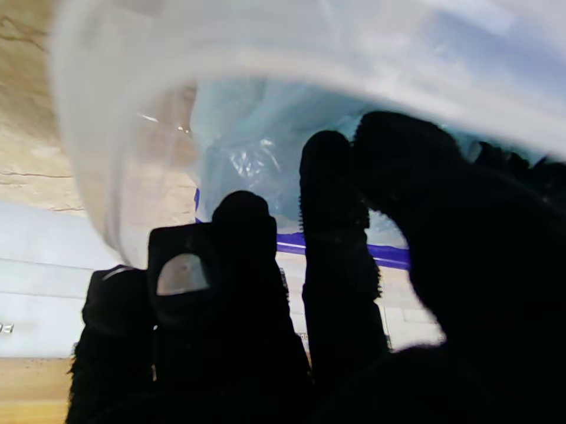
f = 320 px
1. Please tell me the depth of the point at (x=10, y=351) as seen from the camera. Tell me briefly.
24.1 centimetres.
2. Let me know the depth of the point at (x=181, y=193). Tell me briefly.
I'd say 21.6 centimetres.
3. Give me the depth of the point at (x=59, y=32). Tell me briefly.
Looks like 9.8 centimetres.
4. Please compare the point at (x=102, y=21) and the point at (x=13, y=351) and say which is nearer to the camera. Tell me briefly.
The point at (x=102, y=21) is closest.
5. Is it the case that the point at (x=183, y=148) is closer to the camera than the point at (x=56, y=311)?
Yes
